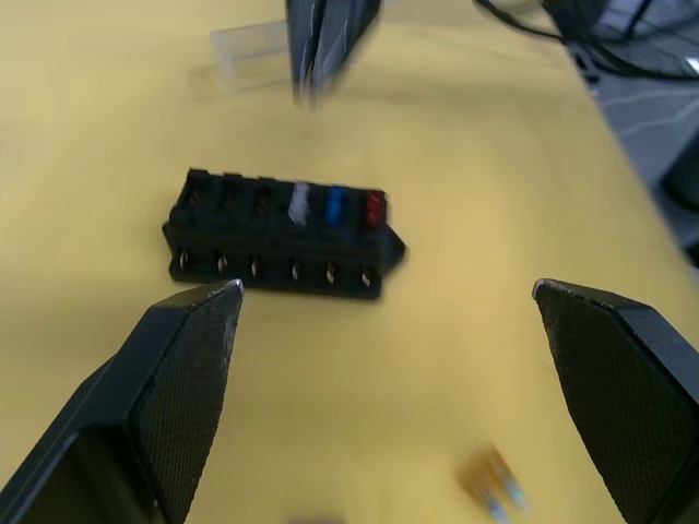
- The black slotted fuse box length?
- 104mm
- Could a parallel gripper set to 20mm close around the black slotted fuse box? (yes/no)
- no
- What is the depth value of the black slotted fuse box?
- 172mm
